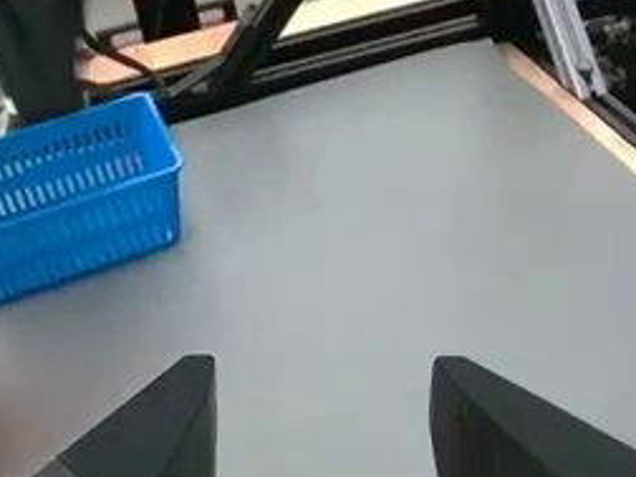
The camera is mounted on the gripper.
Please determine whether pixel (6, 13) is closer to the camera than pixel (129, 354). yes
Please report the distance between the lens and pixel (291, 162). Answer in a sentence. It's 23.1 in away.
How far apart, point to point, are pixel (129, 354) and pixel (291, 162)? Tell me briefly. Approximately 8.0 in.
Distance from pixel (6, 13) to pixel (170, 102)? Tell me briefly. Best guess: 13.4 in.
